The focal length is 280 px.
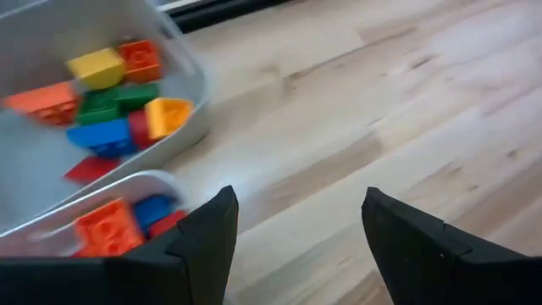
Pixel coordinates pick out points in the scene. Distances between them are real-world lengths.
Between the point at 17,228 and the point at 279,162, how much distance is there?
20.5cm

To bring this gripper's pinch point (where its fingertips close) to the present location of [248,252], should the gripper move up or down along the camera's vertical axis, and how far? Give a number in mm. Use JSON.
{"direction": "down", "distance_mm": 71}

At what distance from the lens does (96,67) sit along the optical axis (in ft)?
0.83

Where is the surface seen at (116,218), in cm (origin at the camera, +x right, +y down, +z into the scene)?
(-10.9, 4.4, 18.9)

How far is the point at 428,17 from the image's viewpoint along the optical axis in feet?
1.25

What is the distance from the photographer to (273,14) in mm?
339

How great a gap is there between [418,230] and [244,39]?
1.000 feet

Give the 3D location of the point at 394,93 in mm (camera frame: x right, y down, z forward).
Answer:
(147, -75, 333)

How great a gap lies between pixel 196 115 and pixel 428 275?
192mm

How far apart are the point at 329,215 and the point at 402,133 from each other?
5.29 inches

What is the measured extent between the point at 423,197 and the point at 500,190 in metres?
0.10

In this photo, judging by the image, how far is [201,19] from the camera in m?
0.31

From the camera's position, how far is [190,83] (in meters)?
0.26

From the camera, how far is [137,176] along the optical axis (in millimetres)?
182

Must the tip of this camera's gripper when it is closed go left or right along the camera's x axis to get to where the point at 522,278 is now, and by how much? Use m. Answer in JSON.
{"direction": "right", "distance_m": 0.030}

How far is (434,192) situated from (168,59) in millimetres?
315

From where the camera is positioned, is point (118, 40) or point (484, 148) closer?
point (118, 40)

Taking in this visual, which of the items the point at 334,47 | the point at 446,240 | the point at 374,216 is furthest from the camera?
the point at 334,47

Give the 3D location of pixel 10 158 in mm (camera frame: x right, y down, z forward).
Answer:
(-235, 3, 243)

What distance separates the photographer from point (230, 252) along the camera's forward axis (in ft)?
0.30

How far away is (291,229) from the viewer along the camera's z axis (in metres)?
0.27

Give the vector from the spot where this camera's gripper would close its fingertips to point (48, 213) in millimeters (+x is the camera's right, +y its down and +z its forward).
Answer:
(-150, 18, 60)

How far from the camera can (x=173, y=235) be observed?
68mm

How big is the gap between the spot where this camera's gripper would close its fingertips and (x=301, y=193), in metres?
0.17

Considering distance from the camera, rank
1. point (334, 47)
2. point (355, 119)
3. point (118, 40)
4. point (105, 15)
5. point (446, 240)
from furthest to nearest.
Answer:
point (334, 47) → point (355, 119) → point (118, 40) → point (105, 15) → point (446, 240)

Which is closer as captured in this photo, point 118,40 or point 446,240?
point 446,240

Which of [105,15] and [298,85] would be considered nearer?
[105,15]
